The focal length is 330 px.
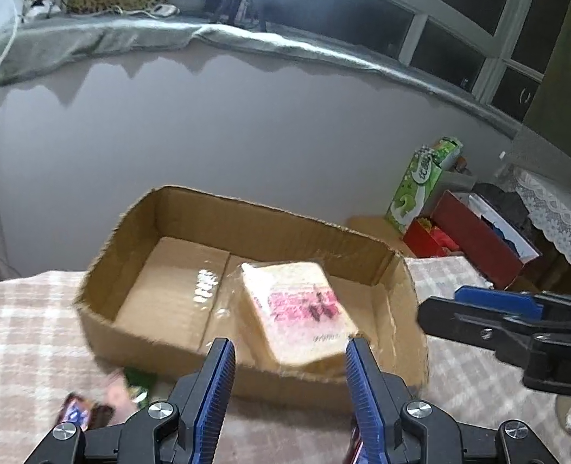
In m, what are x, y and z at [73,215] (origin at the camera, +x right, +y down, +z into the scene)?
(-0.473, -0.046, 0.640)

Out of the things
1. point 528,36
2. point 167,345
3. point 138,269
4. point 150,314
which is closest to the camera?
point 167,345

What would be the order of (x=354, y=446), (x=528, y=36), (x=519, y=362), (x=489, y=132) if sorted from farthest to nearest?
(x=528, y=36)
(x=489, y=132)
(x=354, y=446)
(x=519, y=362)

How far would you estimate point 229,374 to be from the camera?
0.105 m

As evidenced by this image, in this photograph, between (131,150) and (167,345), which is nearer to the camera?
(167,345)

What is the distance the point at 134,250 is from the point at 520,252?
941 mm

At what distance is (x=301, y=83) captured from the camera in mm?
661

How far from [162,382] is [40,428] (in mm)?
106

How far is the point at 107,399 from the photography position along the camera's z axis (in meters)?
0.196

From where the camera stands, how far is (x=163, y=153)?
646 mm

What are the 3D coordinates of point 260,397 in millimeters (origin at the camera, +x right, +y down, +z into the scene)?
(-19, 120, 221)

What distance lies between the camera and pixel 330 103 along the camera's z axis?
71.3 cm

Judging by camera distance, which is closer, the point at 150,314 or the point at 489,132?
the point at 150,314

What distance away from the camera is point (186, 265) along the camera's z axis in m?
0.318

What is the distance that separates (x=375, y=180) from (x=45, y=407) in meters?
0.901

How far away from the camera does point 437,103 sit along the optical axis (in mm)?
807

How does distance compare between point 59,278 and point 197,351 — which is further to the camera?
point 59,278

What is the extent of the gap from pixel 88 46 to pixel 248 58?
30.5 centimetres

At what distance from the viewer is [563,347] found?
0.076 m

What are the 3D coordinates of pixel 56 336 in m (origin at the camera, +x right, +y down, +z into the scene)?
(-0.191, 0.082, 0.219)

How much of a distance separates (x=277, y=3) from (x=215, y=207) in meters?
1.241

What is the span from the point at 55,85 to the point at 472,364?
0.777 meters

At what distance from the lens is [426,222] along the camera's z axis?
0.897 meters
